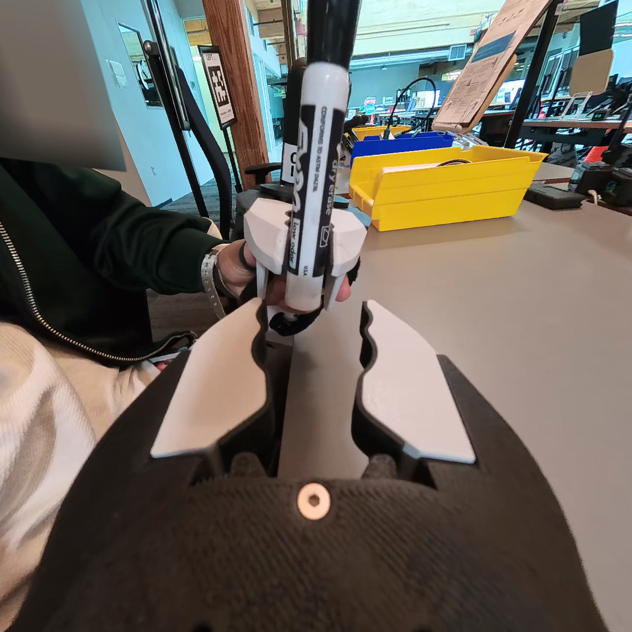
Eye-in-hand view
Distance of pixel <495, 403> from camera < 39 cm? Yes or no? yes
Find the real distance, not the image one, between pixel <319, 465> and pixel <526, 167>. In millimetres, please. The distance is about 565 mm.
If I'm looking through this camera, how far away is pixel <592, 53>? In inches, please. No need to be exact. It's about 72 in away.
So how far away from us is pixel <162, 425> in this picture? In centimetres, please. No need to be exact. Somewhere near 7 cm.
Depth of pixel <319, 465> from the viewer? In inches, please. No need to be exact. Close to 7 in.
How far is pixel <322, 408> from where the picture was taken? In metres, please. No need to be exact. About 0.21 m.
